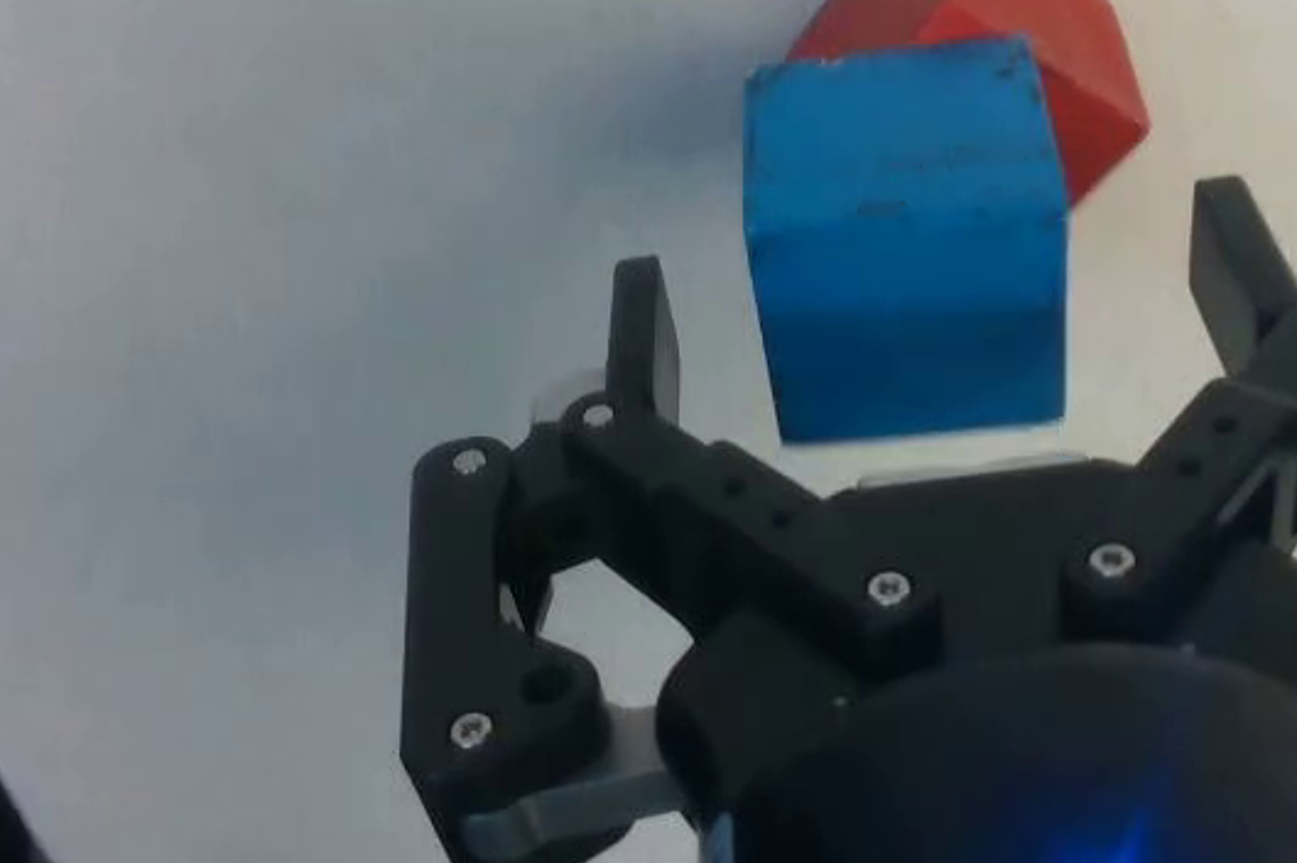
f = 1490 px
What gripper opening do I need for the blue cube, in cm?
4.8cm
